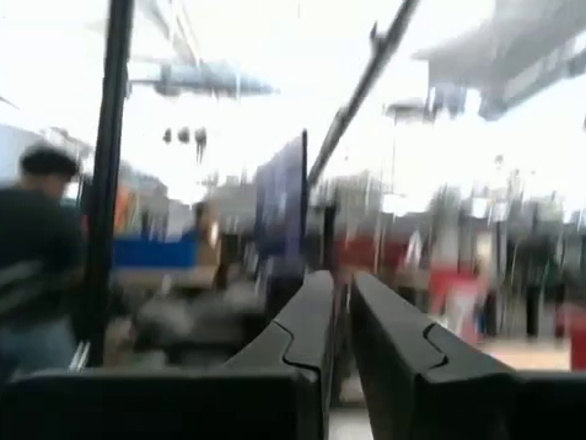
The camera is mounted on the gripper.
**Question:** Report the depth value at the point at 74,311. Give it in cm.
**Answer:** Looks like 75.7 cm.

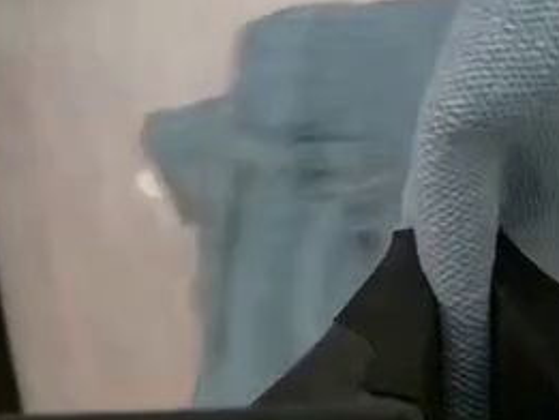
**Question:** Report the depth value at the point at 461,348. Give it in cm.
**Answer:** Looks like 8.1 cm.

